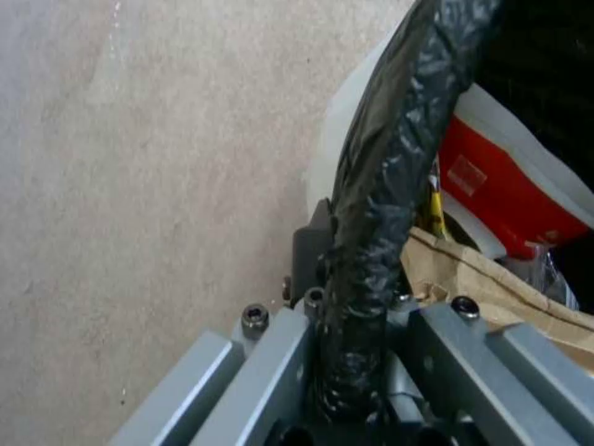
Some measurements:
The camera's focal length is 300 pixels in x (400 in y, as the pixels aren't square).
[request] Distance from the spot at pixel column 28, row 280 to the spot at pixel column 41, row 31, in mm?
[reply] about 333 millimetres
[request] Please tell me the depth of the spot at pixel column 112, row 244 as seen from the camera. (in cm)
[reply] about 39.6 centimetres
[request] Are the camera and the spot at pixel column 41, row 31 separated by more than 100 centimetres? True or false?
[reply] false
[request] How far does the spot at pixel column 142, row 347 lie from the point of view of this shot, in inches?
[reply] about 14.2 inches
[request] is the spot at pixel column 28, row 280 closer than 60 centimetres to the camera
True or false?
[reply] true
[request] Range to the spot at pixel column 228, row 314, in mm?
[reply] about 373 millimetres
